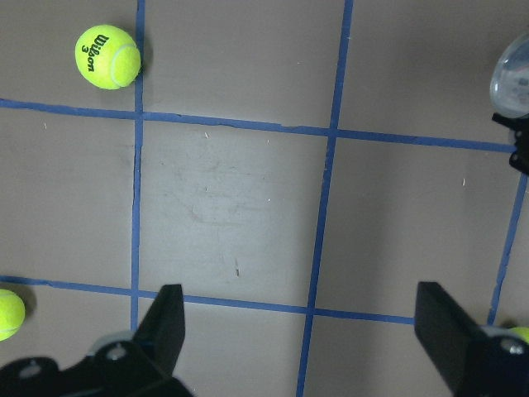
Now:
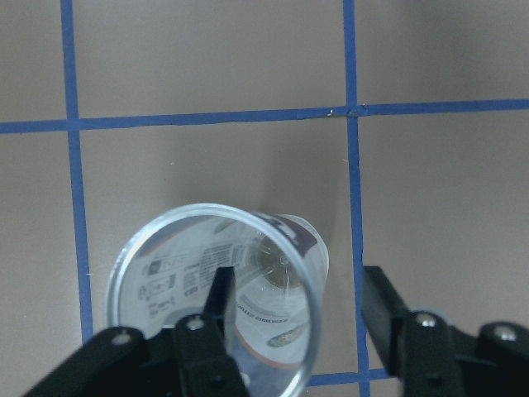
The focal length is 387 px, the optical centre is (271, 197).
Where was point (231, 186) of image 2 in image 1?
out of view
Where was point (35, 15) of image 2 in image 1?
out of view
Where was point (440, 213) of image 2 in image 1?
out of view
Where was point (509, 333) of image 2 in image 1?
on the gripper
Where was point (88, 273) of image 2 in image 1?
[348, 38]
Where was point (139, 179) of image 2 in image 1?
out of view
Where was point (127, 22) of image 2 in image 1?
out of view
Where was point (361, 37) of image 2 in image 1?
out of view
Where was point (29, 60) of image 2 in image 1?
out of view
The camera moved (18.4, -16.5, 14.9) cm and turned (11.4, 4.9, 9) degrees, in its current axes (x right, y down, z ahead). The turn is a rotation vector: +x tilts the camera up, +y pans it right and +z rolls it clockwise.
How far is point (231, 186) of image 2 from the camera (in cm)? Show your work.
In image 1: out of view, so can't triangulate
Depth by eye ≈ 33.8 cm
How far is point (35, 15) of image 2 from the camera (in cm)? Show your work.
In image 1: out of view, so can't triangulate
Depth by eye ≈ 32.6 cm
